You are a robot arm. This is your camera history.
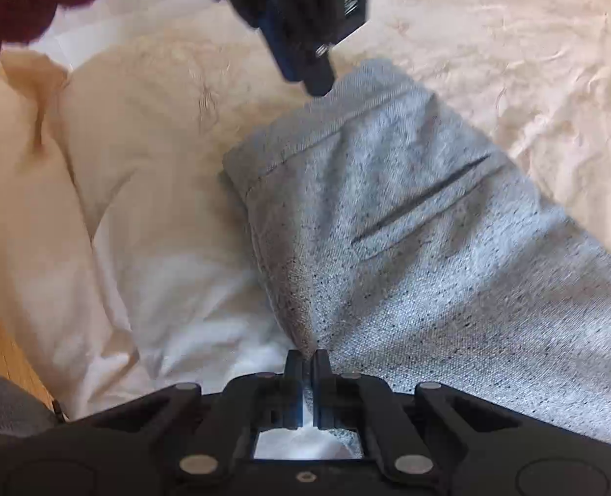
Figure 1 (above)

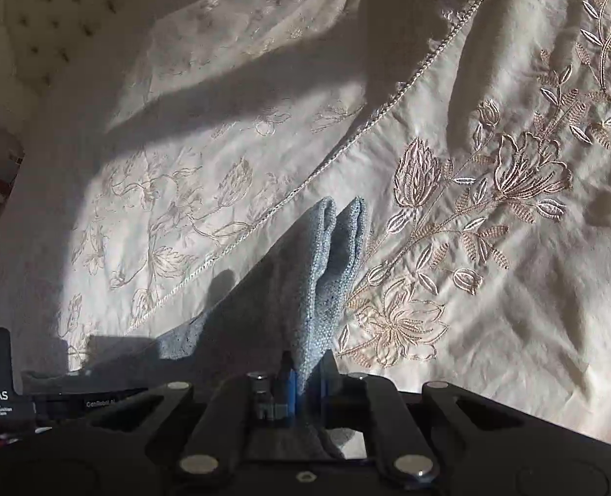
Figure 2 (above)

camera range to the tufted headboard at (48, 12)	120 centimeters
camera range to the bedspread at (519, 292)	21 centimeters
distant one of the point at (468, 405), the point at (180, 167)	the point at (180, 167)
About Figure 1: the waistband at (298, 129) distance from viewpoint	23 centimeters
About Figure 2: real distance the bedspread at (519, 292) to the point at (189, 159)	41 centimeters
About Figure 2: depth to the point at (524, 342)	19 centimeters
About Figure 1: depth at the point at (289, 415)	9 centimeters
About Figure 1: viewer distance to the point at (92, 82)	30 centimeters
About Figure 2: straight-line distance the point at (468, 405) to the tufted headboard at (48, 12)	217 centimeters
